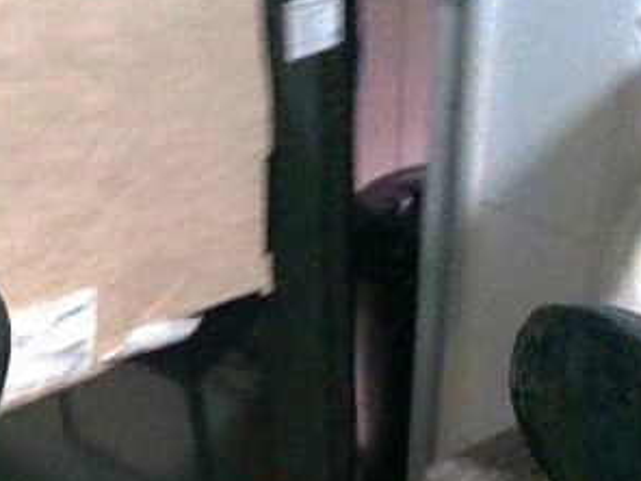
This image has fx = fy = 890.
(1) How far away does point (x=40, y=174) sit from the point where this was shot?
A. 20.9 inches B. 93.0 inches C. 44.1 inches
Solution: A.
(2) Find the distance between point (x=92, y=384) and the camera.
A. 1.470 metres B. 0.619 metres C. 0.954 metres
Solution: B.
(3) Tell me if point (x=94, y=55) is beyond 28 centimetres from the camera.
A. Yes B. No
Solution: A.
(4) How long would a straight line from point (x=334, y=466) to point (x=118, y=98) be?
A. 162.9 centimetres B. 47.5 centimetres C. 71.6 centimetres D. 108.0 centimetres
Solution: B.
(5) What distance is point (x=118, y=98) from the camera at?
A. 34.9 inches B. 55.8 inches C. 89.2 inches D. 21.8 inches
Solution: D.
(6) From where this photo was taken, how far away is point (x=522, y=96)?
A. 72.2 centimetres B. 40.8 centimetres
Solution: A.
